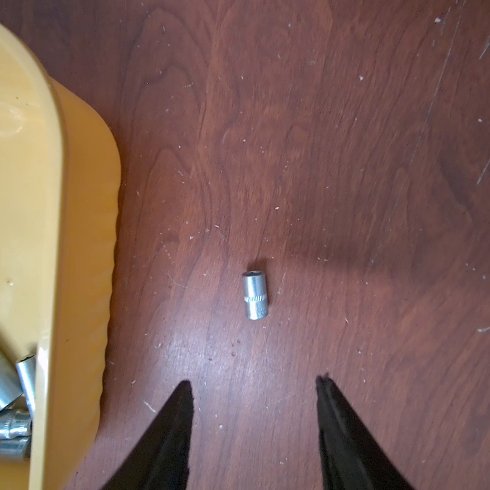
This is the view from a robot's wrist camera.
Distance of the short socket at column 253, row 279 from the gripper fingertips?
6.6 cm

